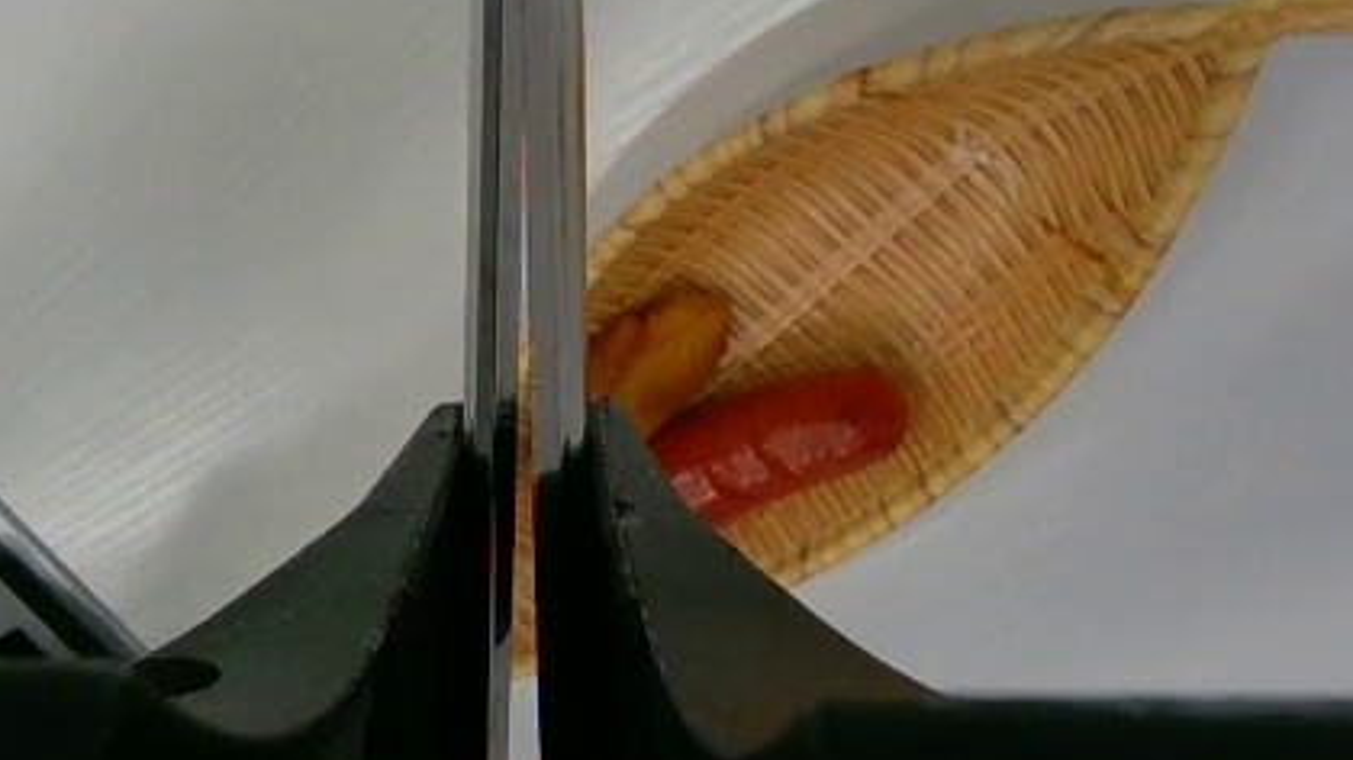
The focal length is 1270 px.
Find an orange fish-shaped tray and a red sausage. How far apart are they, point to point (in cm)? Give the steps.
Orange fish-shaped tray: at (1042, 159), depth ≈ 29.7 cm
Red sausage: at (777, 442), depth ≈ 31.3 cm
Gap across the image ≈ 9.1 cm
Depth gap = 31.3 − 29.7 = 1.6 cm
Straight-line distance = √(gap across the image² + depth gap²) = √(9.1² + 1.6²) = 9.2 cm
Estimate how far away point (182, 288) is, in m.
0.361
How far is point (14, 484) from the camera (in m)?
0.404
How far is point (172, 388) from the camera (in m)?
0.377
